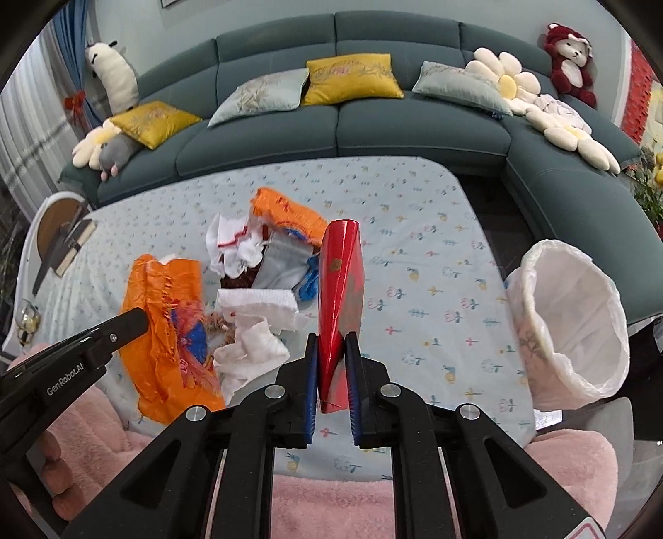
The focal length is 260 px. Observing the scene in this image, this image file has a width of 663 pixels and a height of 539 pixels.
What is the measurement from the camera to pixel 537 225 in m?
0.668

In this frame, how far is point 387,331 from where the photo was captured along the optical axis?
289 mm

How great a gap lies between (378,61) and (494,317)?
1251 millimetres

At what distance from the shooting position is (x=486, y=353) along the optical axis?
0.836 ft

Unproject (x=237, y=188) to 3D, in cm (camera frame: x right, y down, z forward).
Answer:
(-20.9, -19.9, 51.1)

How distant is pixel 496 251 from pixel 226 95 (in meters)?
1.613

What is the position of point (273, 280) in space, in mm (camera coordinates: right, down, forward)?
(-77, 2, 326)

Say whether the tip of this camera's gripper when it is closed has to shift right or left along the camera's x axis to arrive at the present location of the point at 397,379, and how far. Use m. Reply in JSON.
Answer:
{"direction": "right", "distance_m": 0.067}

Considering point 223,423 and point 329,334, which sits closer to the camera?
point 223,423

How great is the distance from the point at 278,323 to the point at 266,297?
0.035 meters

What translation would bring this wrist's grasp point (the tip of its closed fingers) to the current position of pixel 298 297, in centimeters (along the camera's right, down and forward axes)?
(-4.6, -1.3, 19.8)

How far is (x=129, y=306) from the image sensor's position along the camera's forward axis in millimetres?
144

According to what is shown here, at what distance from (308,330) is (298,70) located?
1.299 metres

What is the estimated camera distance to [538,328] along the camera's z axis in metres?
0.230

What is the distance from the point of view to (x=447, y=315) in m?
0.290

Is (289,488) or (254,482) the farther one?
(289,488)

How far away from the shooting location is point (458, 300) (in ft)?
0.986

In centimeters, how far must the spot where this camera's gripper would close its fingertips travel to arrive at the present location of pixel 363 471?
17.0

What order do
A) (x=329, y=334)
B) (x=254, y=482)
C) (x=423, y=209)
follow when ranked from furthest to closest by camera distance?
(x=423, y=209) → (x=329, y=334) → (x=254, y=482)

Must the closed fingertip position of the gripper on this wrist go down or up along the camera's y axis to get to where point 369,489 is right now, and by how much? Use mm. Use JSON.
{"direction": "down", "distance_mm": 161}

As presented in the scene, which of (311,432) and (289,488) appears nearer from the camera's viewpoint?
(311,432)

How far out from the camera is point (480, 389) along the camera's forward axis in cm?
23.2

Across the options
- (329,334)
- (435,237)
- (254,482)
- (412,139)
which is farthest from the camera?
(412,139)

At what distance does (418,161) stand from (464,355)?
42.5 cm

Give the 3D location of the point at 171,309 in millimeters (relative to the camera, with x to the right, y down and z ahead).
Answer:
(-124, 23, 169)

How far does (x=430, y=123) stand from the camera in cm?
77.3

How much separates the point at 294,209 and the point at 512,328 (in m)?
0.331
